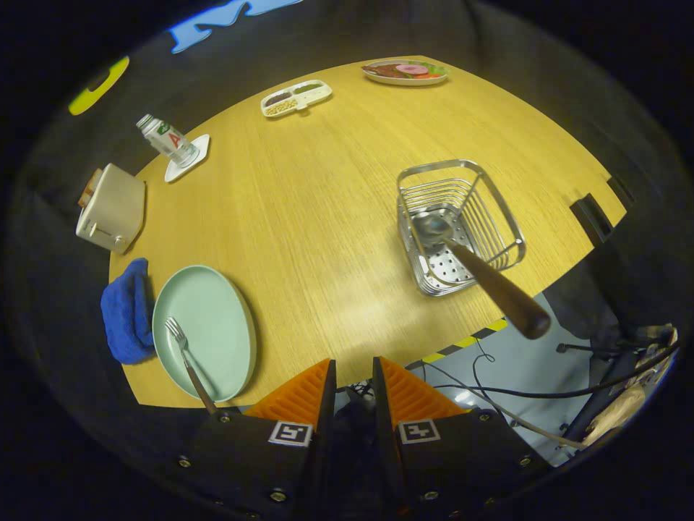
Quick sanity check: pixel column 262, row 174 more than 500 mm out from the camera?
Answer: No
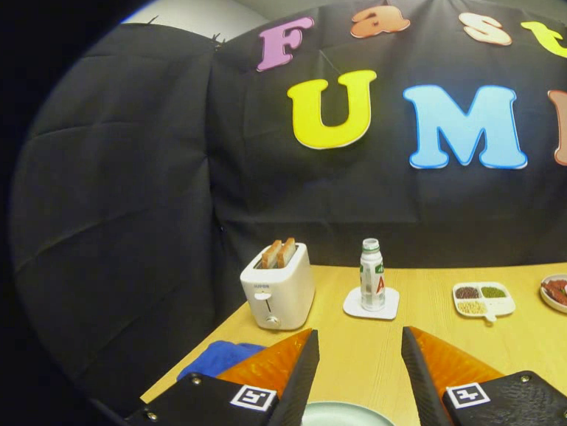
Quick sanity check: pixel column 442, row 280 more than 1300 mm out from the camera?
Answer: No
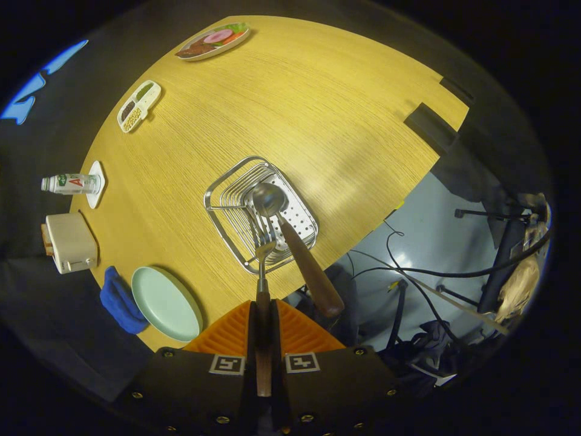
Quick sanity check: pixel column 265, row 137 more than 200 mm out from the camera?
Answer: Yes
